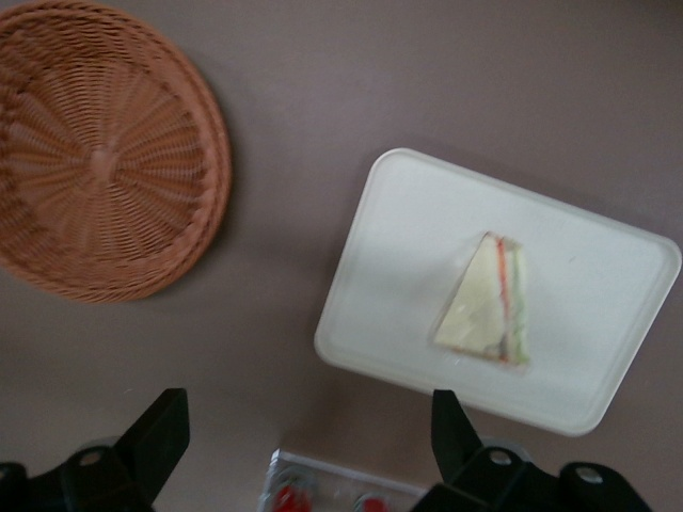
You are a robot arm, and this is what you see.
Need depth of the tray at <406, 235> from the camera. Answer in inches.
Roughly 18.6 in from the viewpoint.
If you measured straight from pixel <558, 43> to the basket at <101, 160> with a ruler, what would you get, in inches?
Just about 20.0 in.
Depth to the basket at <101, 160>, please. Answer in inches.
About 17.9 in.
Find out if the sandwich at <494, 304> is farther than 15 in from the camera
yes
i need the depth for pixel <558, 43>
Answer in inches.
Its depth is about 17.1 in.
